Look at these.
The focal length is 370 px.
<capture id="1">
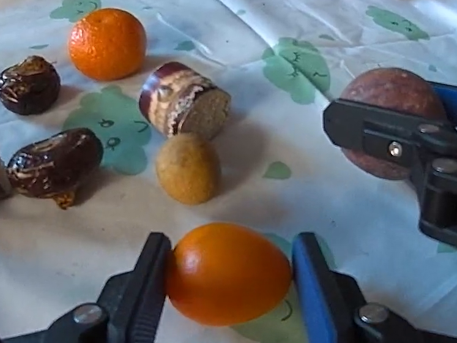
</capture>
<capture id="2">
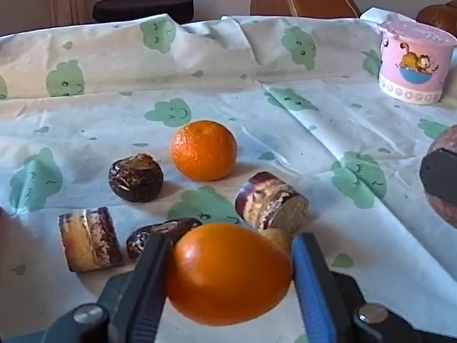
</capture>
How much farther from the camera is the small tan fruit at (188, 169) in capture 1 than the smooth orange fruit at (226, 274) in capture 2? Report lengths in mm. 41 mm
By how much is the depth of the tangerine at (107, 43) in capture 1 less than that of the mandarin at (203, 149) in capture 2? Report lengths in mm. 59 mm
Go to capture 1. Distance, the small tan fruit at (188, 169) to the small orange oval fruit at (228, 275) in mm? 52 mm
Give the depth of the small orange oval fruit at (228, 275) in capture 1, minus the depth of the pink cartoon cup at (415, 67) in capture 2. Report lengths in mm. -290 mm
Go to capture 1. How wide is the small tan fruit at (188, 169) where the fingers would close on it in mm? 25 mm
